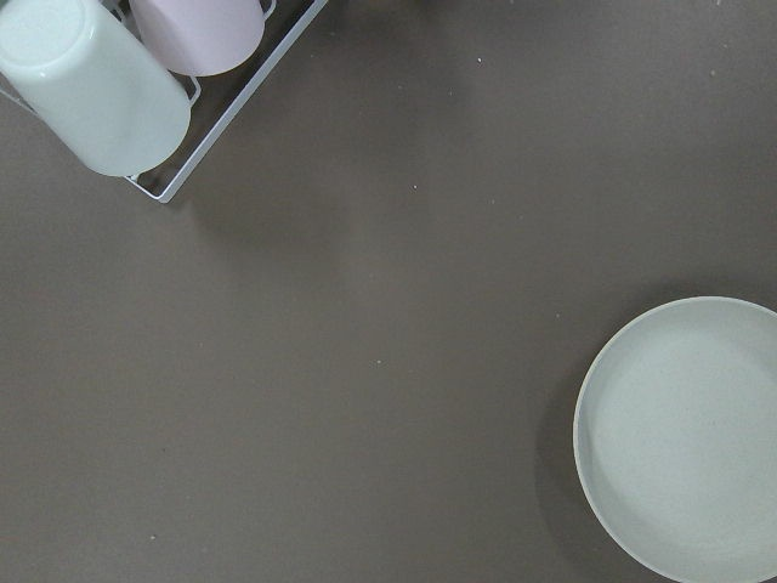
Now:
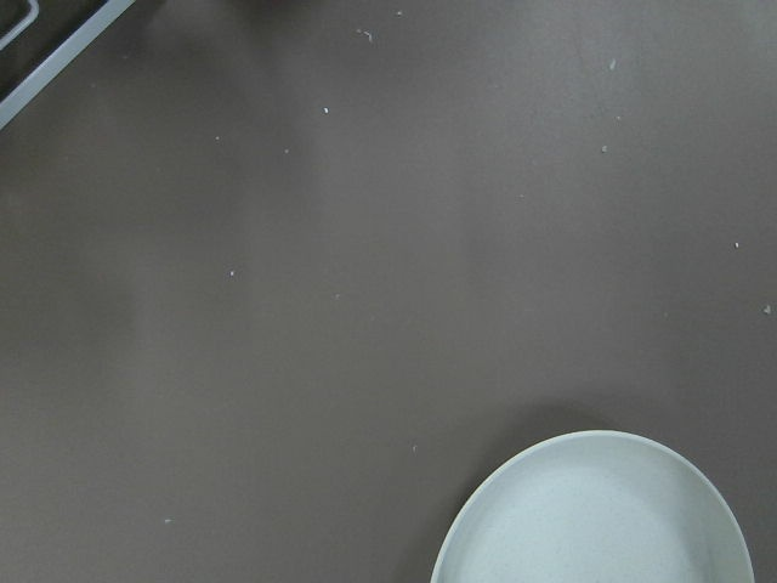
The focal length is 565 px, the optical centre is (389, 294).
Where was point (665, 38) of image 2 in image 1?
out of view
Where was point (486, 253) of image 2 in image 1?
[617, 166]
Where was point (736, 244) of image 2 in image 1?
out of view
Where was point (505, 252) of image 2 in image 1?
[630, 165]
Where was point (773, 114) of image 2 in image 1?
out of view
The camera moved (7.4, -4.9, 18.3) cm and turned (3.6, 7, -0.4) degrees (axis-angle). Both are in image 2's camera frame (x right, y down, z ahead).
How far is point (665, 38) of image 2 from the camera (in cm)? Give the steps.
Match in image 1: out of view, so can't triangulate
Estimated depth ≈ 30.6 cm
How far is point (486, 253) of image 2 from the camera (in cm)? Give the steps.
Match in image 1: (617, 166)
Lens distortion: small
Corrected for the turn = (617, 166) rotated by (-3.6, -7, 0.4) degrees = (539, 208)
Disparity in x = 539 − 486 = 53 px
Pixels from centre = 539 − 389 = 150 px
Depth = (focal length × move right − pixels from centre × move ahead) ÷ disparity = (565 × 7.4 − 150 × 18.3) ÷ 53 = (4181 − 2745) ÷ 53 = 1436 ÷ 53 = 27.1 cm
